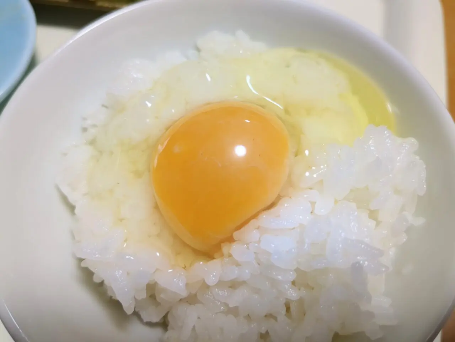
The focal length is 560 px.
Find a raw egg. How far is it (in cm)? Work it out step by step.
Pixel: (219, 170)
Endpoints: (171, 226), (266, 112)
Apparent size = sqrt((266 - 171)^2 + (226 - 112)^2) = 148 px
Actual size ≈ 4.0 cm
Depth = focal length * actual size / apparent size = 560 * 4.0 / 148 = 15.1 cm
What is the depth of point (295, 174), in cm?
15.6
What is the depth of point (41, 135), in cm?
15.7
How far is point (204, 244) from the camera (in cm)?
15.2
